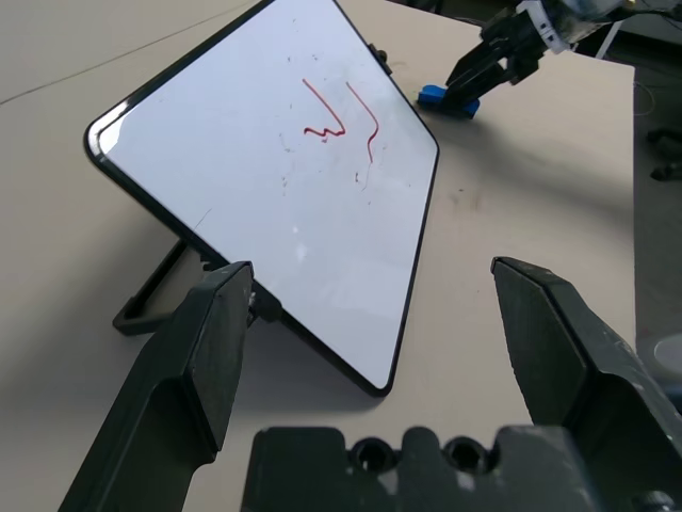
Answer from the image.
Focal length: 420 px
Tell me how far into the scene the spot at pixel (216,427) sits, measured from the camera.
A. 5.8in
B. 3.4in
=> B.
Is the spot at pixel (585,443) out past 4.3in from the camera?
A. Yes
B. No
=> B.
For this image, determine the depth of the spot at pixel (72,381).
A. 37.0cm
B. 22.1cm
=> B.
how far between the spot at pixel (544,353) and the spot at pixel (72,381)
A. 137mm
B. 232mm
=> B.
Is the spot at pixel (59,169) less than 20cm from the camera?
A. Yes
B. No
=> B.
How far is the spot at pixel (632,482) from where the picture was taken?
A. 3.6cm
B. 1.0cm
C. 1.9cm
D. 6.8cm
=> D.
